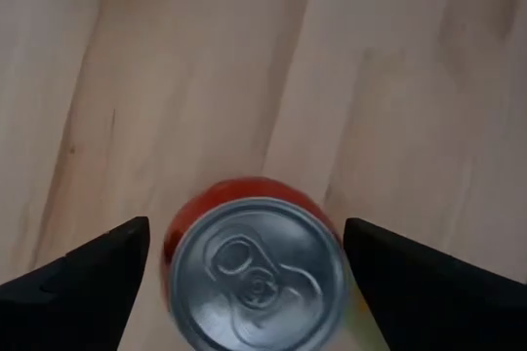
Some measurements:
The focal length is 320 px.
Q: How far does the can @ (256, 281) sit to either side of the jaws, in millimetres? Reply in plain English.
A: About 1 millimetre to the right.
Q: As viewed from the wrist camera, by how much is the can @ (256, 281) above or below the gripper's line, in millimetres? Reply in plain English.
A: About 8 millimetres down.
